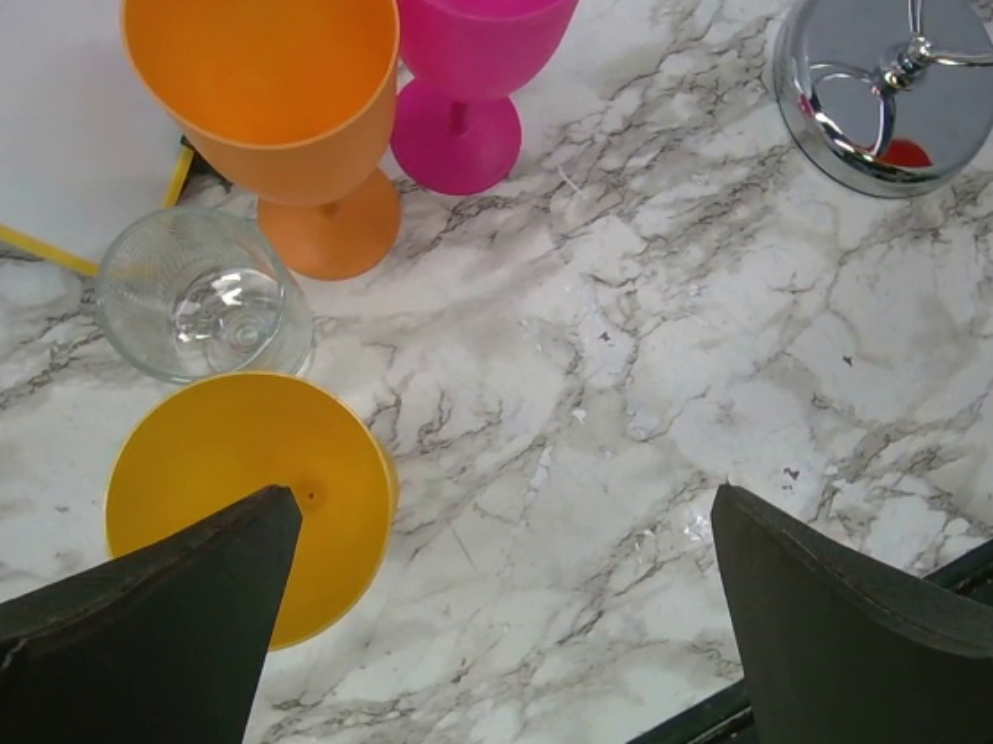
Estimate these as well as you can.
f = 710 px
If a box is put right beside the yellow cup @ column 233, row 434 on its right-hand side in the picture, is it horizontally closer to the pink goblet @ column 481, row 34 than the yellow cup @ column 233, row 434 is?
Yes.
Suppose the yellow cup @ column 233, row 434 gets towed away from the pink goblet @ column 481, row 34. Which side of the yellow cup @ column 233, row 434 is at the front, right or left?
Left.
